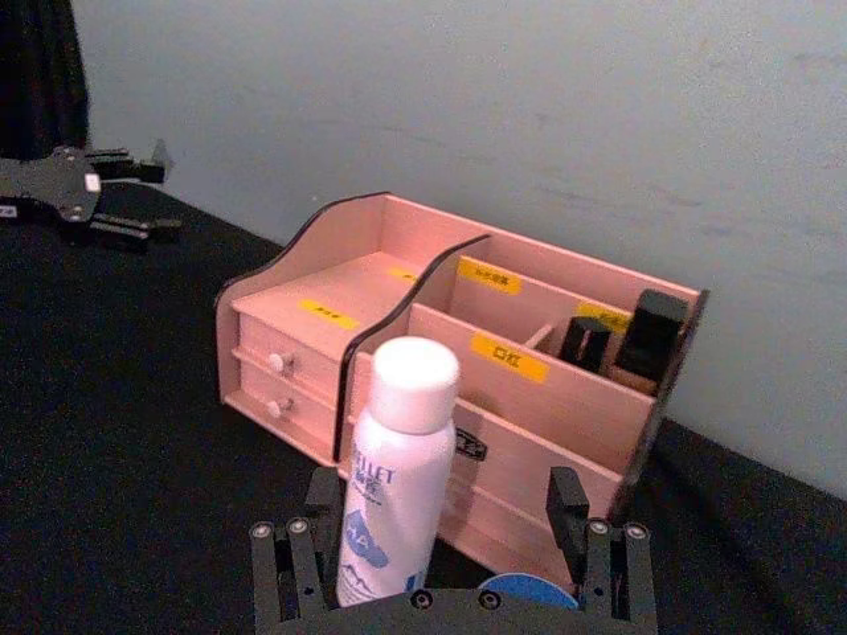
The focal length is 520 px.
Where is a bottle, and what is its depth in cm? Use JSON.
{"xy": [396, 463], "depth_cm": 20.6}
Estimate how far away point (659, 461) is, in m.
0.40
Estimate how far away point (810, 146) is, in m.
0.35
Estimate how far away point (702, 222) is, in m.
0.41
